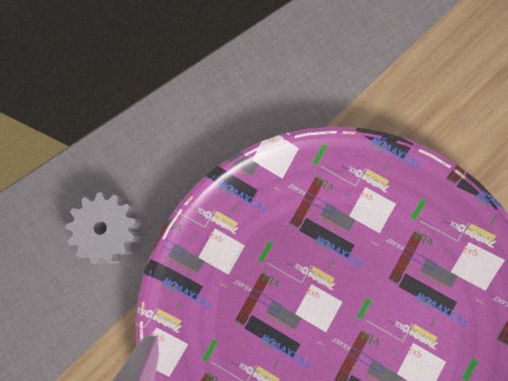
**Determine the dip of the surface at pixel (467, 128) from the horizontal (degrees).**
about 0 degrees

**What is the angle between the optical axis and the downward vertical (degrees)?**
about 9 degrees

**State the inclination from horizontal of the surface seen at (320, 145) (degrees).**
about 26 degrees

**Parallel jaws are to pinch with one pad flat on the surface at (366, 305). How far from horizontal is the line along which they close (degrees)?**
about 90 degrees

